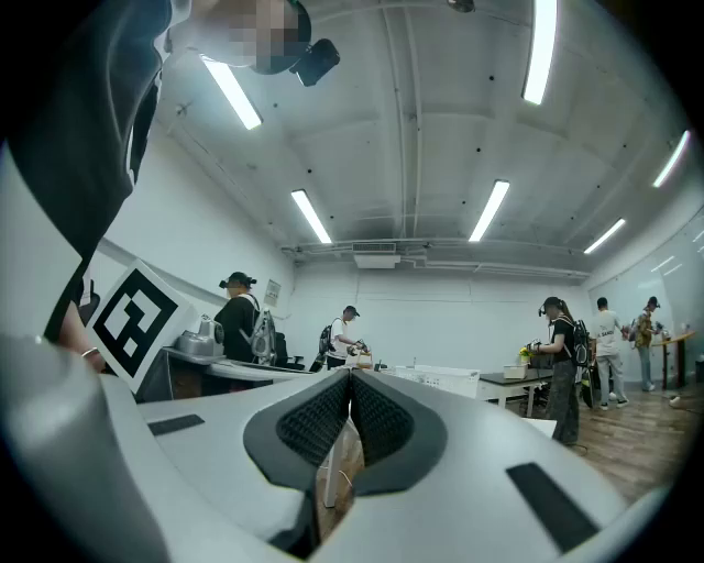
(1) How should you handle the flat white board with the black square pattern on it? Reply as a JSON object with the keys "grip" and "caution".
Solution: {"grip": "Hold it gently by its edges", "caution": "Avoid bending it or scratching the printed pattern"}
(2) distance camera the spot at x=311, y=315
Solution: approx. 3.88 m
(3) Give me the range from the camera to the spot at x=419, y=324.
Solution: approx. 3.25 m
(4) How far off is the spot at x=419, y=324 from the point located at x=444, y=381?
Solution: approx. 2.96 m
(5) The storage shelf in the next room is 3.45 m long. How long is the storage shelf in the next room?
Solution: The storage shelf in the next room is 3.45 m long.
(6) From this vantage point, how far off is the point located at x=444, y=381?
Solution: approx. 0.53 m
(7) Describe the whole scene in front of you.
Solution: You are in a large room with white walls, a wood-look floor and long bright lights on the ceiling. Several people, some with caps and backpacks, are standing near tables around the room. Close to you, someone in dark clothing leans in on the left beside a white board with a black pattern.
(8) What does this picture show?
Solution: It shows a fisheye view past a gripper's closed jaws into a white-walled room where several people are standing at work tables.
